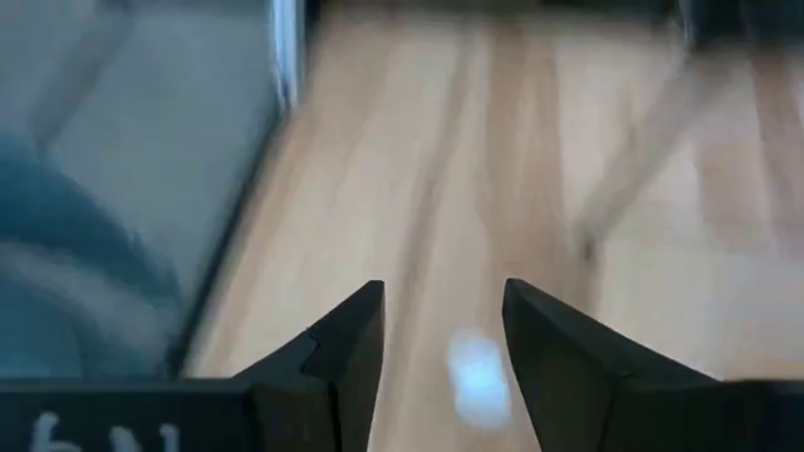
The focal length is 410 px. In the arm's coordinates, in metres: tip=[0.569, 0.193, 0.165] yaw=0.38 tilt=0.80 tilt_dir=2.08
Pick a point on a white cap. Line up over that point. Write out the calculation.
White cap: at (476, 369)
Going straight down, the gripper lands at: (455, 365)
Offset right in the picture: about 0.013 m
Offset up in the picture: about -0.002 m
Picture right, in the arm's axes = (cos(yaw), sin(yaw)) = (cos(0.38), sin(0.38)) = (0.929, 0.371)
Picture up, in the arm's axes = (-sin(yaw), cos(yaw)) = (-0.371, 0.929)
Move = offset right * picture right + offset up * picture up = 0.013 * (0.929, 0.371) + (-0.002) * (-0.371, 0.929) = (0.013, 0.003) m
Goal = tip + move = (0.569, 0.193) + (0.013, 0.003) = (0.582, 0.196) m
Distance to move = sqrt(0.013^2 + 0.003^2) = 0.013 m
Lined up before the move (within 0.02 m)? 0.013 < 0.02, so yes
